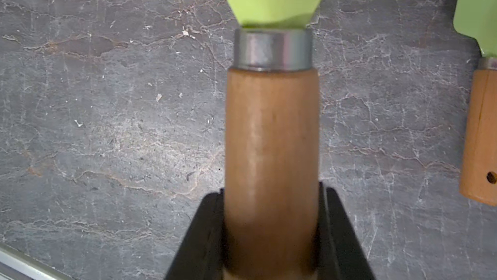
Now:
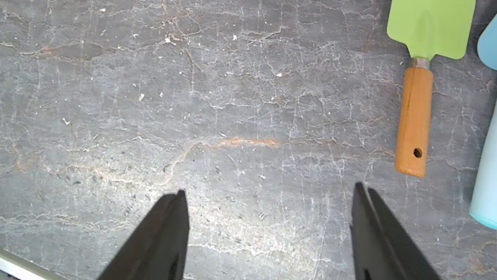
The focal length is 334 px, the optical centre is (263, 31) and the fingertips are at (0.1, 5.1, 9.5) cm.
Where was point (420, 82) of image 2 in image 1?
[496, 88]
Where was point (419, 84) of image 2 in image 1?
[495, 91]
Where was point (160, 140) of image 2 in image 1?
[181, 145]
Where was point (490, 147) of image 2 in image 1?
out of view
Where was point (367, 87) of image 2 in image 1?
[424, 89]
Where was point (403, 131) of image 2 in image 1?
[472, 148]
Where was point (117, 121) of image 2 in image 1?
[133, 124]
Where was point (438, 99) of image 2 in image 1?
out of view
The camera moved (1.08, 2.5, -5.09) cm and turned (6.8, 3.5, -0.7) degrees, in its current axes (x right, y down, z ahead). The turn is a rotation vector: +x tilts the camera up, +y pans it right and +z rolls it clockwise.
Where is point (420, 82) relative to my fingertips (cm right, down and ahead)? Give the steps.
In image 1: (496, 88)
Lens distortion: small
Corrected for the turn = (496, 88) rotated by (-6.8, -3.5, 0.7) degrees = (472, 129)
Parallax in x = 472 - 420 = 52 px
Pixels from centre = 472 - 263 = 209 px
Depth = (focal length * move right - pixels from centre * move ahead) / parallax = (334 * 1.08 - 209 * (-5.09)) / 52 = (360.72 - (-1063.81)) / 52 = 1424.53 / 52 = 27.4 cm
Right of the camera ~ 12.9 cm
Down from the camera ~ 3.9 cm
Offset = (right, down, depth) - fingertips = (12.9, 3.9, 27.4) - (0.1, 5.1, 9.5) = (12.8, -1.2, 17.9) cm
If I closed now, would that point be between the fingertips? no
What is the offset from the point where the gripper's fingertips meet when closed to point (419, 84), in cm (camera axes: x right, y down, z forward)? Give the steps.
In image 1: (495, 91)
Lens distortion: small
Corrected for the turn = (495, 91) rotated by (-6.8, -3.5, 0.7) degrees = (471, 132)
Parallax in x = 471 - 419 = 52 px
Pixels from centre = 471 - 263 = 208 px
Depth = (focal length * move right - pixels from centre * move ahead) / parallax = (334 * 1.08 - 208 * (-5.09)) / 52 = (360.72 - (-1058.72)) / 52 = 1419.44 / 52 = 27.3 cm
Right of the camera ~ 12.8 cm
Down from the camera ~ 4.1 cm
Offset = (right, down, depth) - fingertips = (12.8, 4.1, 27.3) - (0.1, 5.1, 9.5) = (12.7, -1.0, 17.8) cm
If I closed now, would that point be between the fingertips? no
